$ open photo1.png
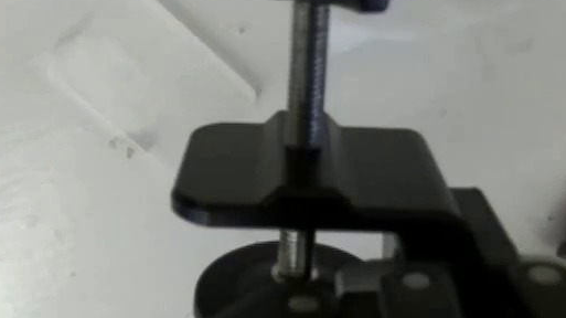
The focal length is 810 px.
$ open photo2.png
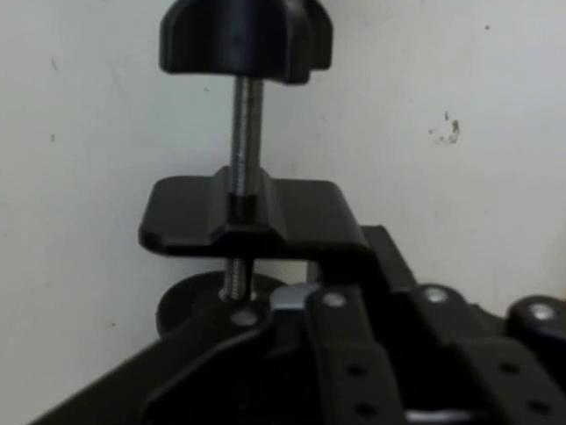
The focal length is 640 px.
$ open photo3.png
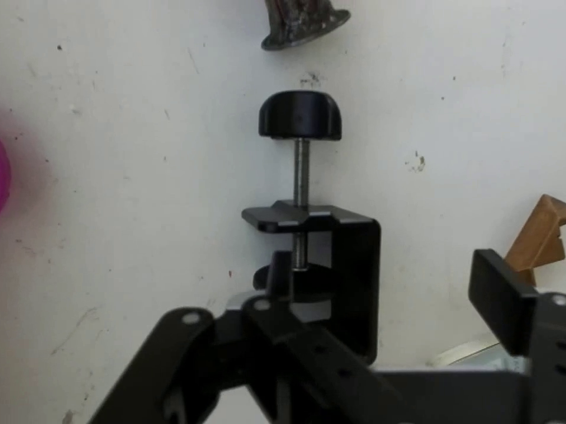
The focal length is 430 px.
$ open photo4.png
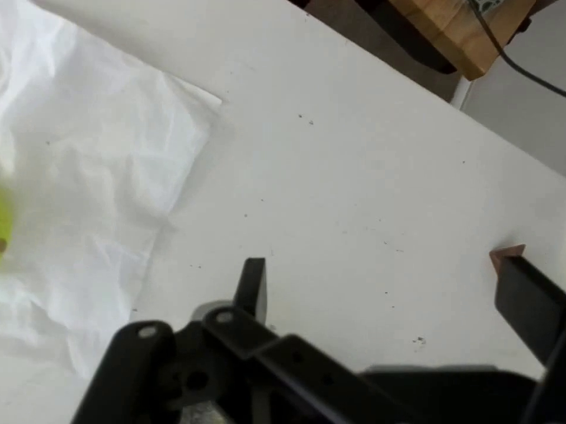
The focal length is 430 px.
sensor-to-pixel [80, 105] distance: 27.5 cm
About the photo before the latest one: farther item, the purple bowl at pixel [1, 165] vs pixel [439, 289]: pixel [439, 289]
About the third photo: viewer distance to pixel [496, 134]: 24.9 cm
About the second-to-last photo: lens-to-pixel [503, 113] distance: 24.8 cm
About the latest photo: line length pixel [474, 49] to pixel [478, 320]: 33.8 cm
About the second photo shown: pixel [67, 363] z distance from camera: 19.5 cm
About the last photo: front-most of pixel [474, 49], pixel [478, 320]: pixel [478, 320]
